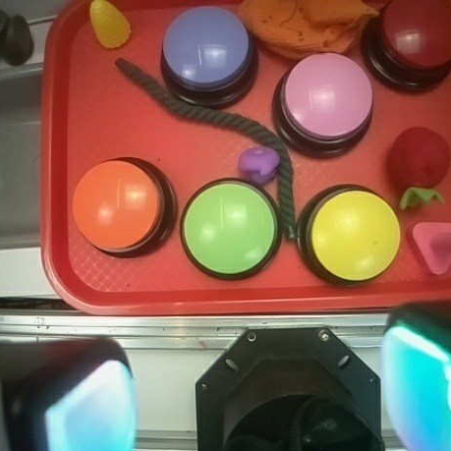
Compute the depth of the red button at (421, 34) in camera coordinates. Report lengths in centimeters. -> Depth: 25.3 centimeters.
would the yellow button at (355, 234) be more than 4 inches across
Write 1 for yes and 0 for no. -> 0
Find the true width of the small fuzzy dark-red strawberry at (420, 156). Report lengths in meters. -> 0.048 meters or so.
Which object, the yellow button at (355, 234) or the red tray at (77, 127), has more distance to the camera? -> The red tray is farther.
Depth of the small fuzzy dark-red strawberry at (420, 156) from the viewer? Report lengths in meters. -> 0.244 meters or so.
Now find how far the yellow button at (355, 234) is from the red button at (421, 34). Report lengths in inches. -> About 6.9 inches, straight-line.
